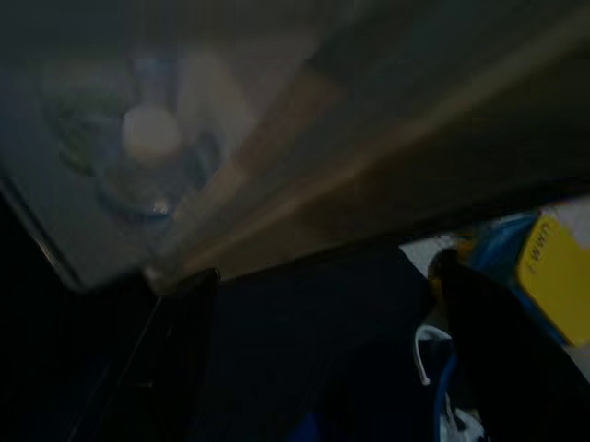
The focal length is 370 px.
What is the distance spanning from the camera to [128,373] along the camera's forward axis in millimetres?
67

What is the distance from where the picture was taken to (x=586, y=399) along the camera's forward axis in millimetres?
64

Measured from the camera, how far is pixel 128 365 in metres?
0.068

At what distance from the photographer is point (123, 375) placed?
0.066 m
